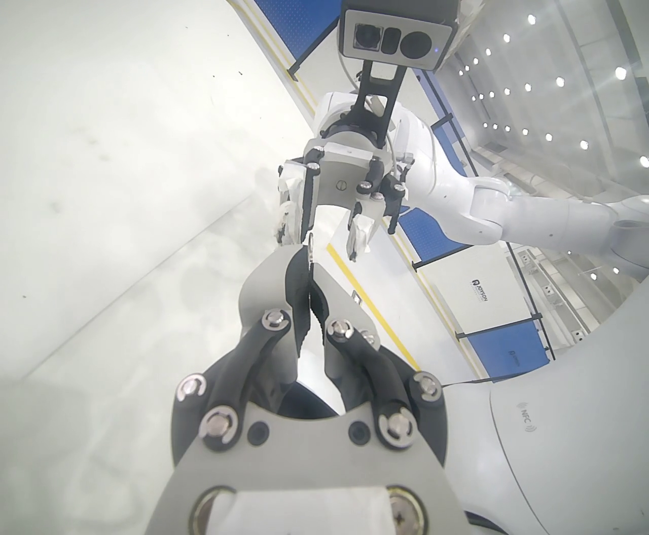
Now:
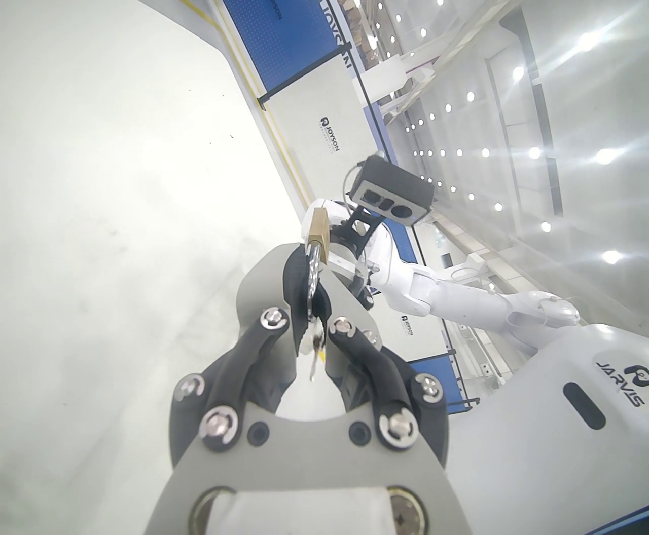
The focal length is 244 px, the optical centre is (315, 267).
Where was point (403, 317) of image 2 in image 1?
[474, 281]
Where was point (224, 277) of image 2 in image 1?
[234, 204]
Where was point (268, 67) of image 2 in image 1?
[296, 36]
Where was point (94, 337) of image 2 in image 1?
[66, 235]
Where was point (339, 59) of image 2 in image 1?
hidden
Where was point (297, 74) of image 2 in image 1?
[325, 34]
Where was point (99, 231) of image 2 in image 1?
[76, 138]
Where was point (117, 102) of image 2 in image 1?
[102, 32]
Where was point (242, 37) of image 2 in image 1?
[264, 12]
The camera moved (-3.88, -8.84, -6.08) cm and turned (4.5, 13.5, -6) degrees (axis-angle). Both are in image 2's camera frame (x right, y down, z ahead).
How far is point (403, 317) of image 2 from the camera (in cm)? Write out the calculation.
In image 1: (474, 281)
Lens distortion: small
Without the rotation = (474, 281) rotated by (-4.5, -13.5, 6) degrees = (400, 310)
Shift in y = 310 - 317 = -7 px, too small to triangulate
Estimated depth ≈ 381.7 cm
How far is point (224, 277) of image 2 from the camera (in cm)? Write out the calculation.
In image 1: (234, 204)
Lens distortion: small
Without the rotation = (234, 204) rotated by (-4.5, -13.5, 6) degrees = (173, 206)
Shift in y = 206 - 277 = -71 px
Pixels from centre = 206 - 267 = -61 px
Depth = (focal length × move down - pixels from centre × move ahead) / shift = (244 × (-8.84) - (-61) × (-6.08)) / (-71) = (-2156.96 - 370.88) / (-71) = -2527.84 / (-71) = 35.6 cm
